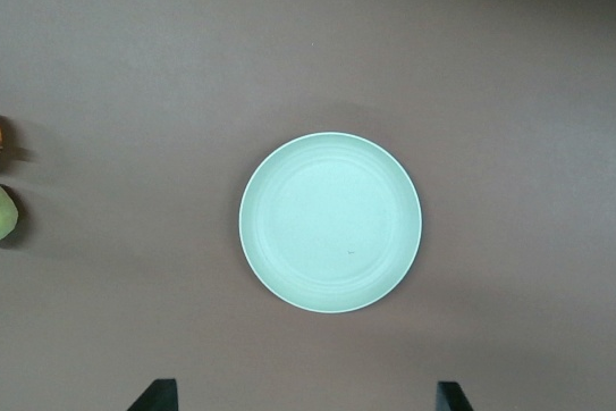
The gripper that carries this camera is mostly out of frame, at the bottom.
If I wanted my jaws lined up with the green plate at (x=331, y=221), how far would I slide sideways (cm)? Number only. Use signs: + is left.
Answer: -0.4
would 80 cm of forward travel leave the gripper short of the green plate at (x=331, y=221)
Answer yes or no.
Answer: No.
